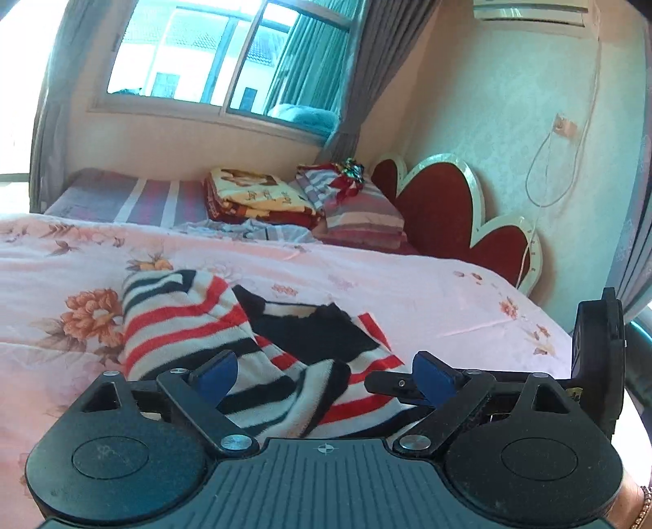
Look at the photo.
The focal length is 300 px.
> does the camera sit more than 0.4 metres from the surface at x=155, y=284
No.
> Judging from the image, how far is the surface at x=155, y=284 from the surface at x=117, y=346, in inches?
The distance is about 3 inches.
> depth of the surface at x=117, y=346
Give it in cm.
Close to 25 centimetres.
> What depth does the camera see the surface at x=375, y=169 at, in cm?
Somewhere near 212 centimetres.
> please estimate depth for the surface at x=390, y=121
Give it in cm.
Roughly 202 centimetres.
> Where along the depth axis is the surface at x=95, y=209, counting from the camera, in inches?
Close to 40 inches.
